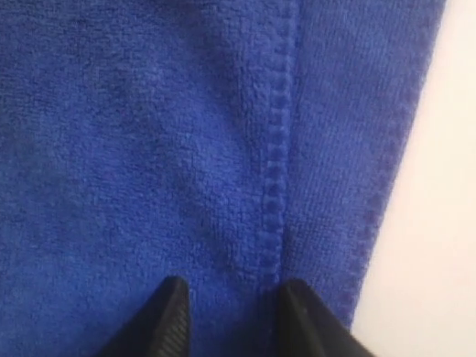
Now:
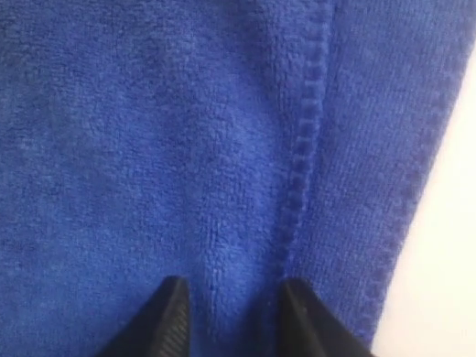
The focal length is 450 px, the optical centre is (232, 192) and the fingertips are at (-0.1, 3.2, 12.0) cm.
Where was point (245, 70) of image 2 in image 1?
[211, 99]
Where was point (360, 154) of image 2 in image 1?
[323, 179]
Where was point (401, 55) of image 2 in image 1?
[358, 87]
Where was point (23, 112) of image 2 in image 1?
out of view
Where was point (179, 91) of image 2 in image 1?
[146, 121]
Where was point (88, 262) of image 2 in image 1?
[51, 289]
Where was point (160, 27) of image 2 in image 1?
[126, 59]
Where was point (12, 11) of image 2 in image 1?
out of view
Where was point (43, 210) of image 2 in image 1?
[7, 238]
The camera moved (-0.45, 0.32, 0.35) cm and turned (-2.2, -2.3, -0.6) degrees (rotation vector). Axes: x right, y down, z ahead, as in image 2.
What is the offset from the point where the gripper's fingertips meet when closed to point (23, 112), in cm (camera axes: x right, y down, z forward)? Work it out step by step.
Match in image 1: out of view, so can't triangulate
Depth ≈ 12.2 cm
Right of the camera = (x - centre x) × depth / focal length = (23 - 232) × 12.2 / 450 = -5.7 cm
Down from the camera = (y - centre y) × depth / focal length = (112 - 192) × 12.2 / 450 = -2.2 cm
Offset = (right, down, depth) - fingertips = (-5.7, -2.2, 12.2) - (-0.1, 3.2, 12.0) = (-5.6, -5.4, 0.2) cm
Between the fingers? no
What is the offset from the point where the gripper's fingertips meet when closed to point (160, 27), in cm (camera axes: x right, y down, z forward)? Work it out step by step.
Match in image 1: (126, 59)
Lens distortion: small
With the camera's turn undone = (126, 59) rotated by (2.2, 2.3, 0.6) degrees = (145, 40)
Disparity in x = 145 - 160 = -15 px
Pixels from centre = 145 - 232 = -87 px
Depth = (focal length × move right - pixels from centre × move ahead) / disparity = (450 × (-0.45) - (-87) × 0.35) / (-15) = (-202.5 - (-30.45)) / (-15) = -172.05 / (-15) = 11.5 cm
Right of the camera = (x - centre x) × depth / focal length = (160 - 232) × 11.5 / 450 = -1.8 cm
Down from the camera = (y - centre y) × depth / focal length = (27 - 192) × 11.5 / 450 = -4.2 cm
Offset = (right, down, depth) - fingertips = (-1.8, -4.2, 11.5) - (-0.1, 3.2, 12.0) = (-1.7, -7.4, -0.5) cm
Between the fingers? no
